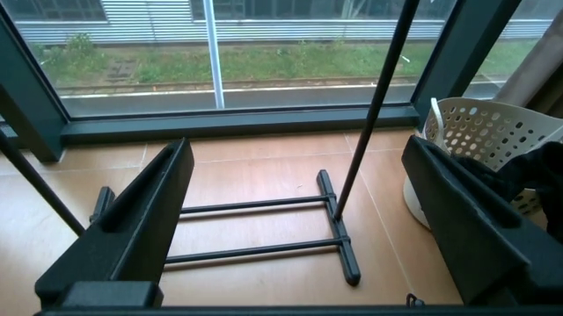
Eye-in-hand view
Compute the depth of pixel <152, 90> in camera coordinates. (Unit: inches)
45.9 in

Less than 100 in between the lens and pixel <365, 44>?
yep

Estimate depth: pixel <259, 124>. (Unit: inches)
47.5 in

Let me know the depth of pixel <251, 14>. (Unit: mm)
973 mm

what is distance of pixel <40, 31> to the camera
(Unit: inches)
37.1 in

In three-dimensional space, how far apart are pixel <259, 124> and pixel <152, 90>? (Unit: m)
0.457 m

